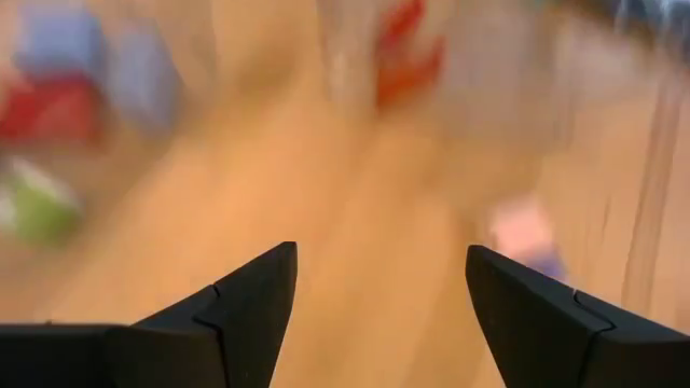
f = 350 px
distance, fingertips to the blue block near 145,87:
29cm.
Up/down to aim the gripper at the red block near 51,112 (camera frame):
Up.
the red block near 51,112 side relative to gripper (left/right):
Left.
